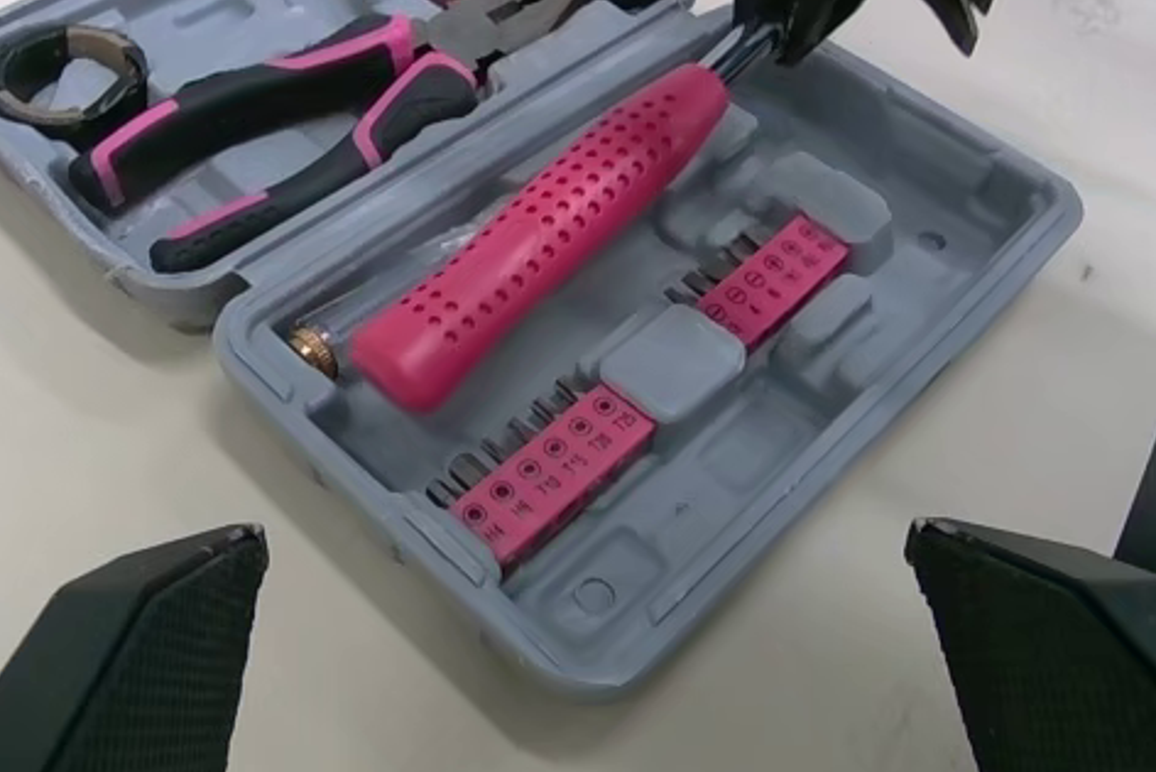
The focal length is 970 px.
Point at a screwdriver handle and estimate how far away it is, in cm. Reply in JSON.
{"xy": [417, 346], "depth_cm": 19.1}
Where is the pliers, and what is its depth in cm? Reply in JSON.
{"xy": [402, 67], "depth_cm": 27.0}
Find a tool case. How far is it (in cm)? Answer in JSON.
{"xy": [941, 219], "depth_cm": 25.4}
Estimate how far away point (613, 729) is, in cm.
18.5
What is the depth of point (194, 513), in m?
0.210
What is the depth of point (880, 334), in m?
0.226
